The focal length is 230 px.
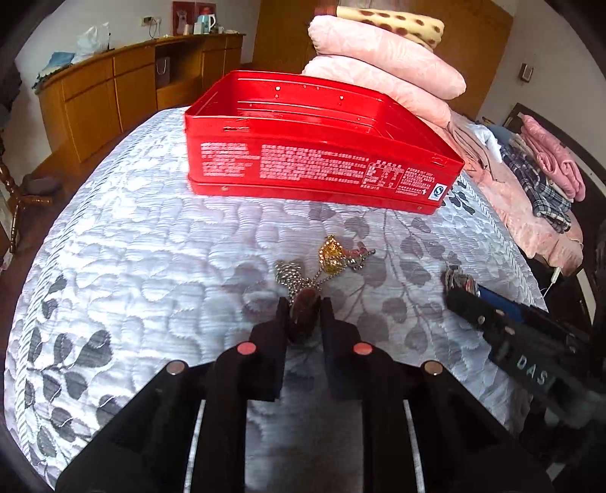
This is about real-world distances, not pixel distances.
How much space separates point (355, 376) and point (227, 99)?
323 millimetres

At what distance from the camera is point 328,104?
12.68 inches

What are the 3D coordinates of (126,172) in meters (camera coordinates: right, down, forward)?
(-0.184, -0.080, 0.179)

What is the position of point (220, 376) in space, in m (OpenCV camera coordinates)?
(-0.026, 0.039, 0.061)

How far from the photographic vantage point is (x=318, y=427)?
0.299ft

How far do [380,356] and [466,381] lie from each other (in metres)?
0.107

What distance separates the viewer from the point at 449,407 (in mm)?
46

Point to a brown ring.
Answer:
[304,312]

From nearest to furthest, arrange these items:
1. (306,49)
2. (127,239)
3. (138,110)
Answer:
(127,239) → (138,110) → (306,49)

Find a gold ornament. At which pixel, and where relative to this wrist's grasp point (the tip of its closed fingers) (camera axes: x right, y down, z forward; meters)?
[331,256], offset (0.018, -0.030, 0.024)

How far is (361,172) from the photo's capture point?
174mm

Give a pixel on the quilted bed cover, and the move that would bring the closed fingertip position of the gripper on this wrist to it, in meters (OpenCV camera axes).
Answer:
(144, 247), offset (-0.112, -0.036, 0.005)

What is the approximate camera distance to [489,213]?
10.56 inches

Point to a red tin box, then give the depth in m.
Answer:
[318, 167], 0.168 m

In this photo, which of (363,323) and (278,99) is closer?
(363,323)

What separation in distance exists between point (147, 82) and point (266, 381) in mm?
1872

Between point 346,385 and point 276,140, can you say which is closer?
point 346,385

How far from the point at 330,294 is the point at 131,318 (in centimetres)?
12.4

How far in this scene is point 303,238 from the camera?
0.167m

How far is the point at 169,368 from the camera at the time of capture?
0.062 m

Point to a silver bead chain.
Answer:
(294,275)

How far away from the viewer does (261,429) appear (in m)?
0.086
